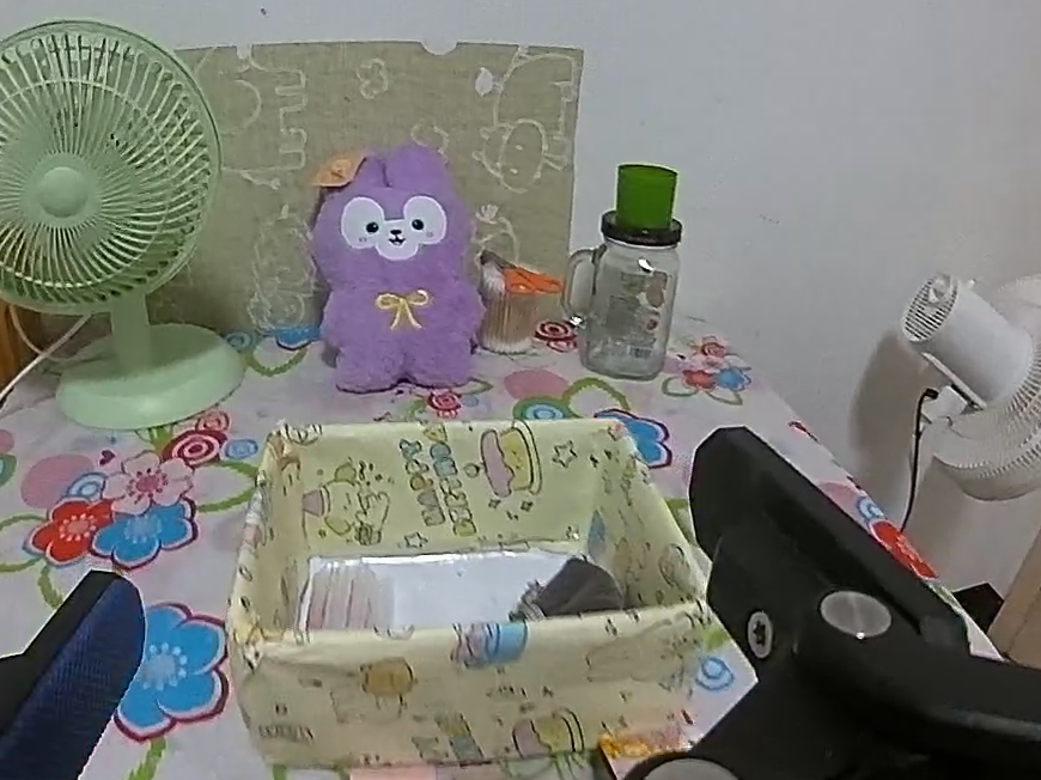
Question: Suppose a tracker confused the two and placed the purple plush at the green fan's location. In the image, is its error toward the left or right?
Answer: Left

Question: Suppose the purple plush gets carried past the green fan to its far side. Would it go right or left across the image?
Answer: Left

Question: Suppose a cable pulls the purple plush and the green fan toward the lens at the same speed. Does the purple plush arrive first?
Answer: No

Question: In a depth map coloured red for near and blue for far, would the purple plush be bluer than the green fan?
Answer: Yes

